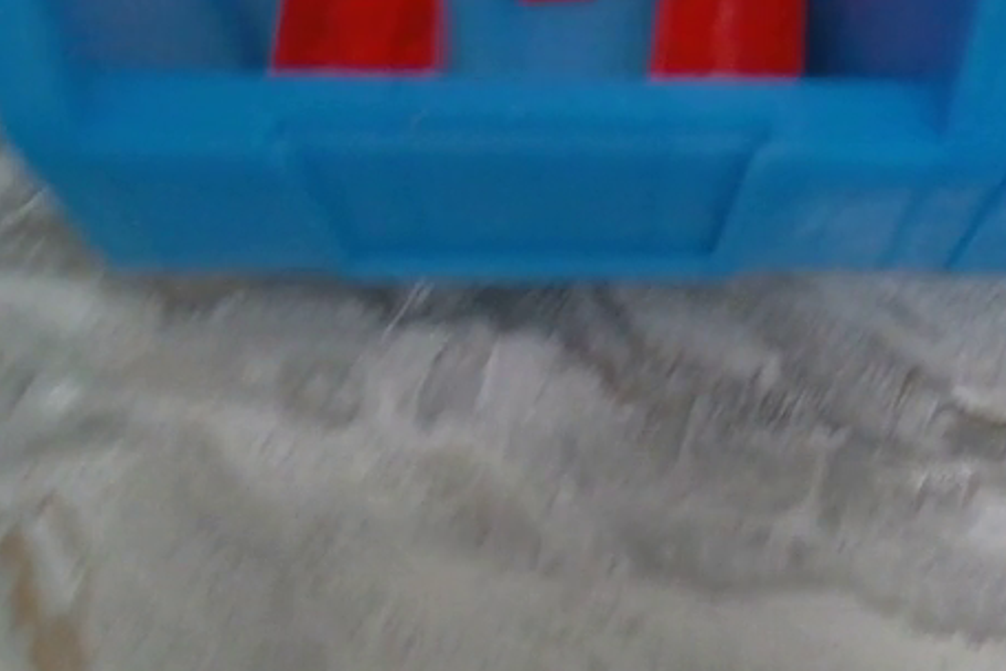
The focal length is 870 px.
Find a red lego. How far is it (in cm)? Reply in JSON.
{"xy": [731, 18], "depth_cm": 18.7}
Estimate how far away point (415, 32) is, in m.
0.179
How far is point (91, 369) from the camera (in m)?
0.171
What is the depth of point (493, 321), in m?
0.181
